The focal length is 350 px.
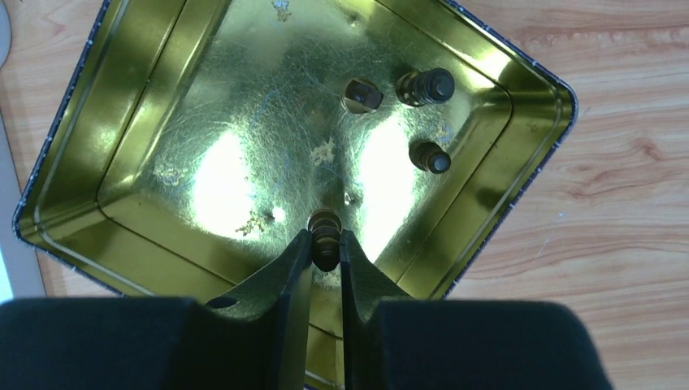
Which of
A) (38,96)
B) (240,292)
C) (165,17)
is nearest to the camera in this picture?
(240,292)

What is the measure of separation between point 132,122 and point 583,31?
235 mm

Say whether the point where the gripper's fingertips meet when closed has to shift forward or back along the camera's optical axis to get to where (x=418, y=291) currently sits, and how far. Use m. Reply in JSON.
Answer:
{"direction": "forward", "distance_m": 0.021}

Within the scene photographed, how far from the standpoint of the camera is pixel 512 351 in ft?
0.100

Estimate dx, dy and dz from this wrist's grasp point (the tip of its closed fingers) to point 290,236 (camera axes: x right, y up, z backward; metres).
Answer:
(-0.022, -0.004, -0.046)

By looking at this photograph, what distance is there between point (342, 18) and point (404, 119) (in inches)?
2.29

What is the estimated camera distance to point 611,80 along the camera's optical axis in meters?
0.184

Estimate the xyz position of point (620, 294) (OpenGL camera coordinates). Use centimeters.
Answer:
(17.3, -6.3, -21.4)

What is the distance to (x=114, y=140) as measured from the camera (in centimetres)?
17.3

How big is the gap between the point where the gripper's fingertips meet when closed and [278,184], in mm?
54

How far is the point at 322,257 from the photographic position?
138 mm

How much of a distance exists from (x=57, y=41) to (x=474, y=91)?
0.694 ft

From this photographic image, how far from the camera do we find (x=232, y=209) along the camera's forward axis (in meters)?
0.190

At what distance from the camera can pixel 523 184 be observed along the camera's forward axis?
0.460 ft

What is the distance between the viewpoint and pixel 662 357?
0.225 m

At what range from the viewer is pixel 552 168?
19.4 centimetres

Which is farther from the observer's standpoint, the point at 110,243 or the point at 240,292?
the point at 110,243

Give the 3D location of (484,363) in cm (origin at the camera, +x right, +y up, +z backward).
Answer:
(1.2, -1.5, -3.0)

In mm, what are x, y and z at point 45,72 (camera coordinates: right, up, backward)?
(-150, 61, -176)

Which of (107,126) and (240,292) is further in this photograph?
(107,126)

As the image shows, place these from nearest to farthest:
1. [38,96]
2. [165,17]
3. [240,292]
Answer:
1. [240,292]
2. [165,17]
3. [38,96]

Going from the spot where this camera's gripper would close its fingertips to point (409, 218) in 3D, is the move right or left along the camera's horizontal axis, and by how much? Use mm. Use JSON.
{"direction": "right", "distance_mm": 44}

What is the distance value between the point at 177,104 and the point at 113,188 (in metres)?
0.058

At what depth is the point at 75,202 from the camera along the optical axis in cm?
16.9

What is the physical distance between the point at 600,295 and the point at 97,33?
28.9 cm

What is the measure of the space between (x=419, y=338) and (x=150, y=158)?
0.614 feet

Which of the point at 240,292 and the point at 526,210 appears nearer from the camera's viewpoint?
the point at 240,292
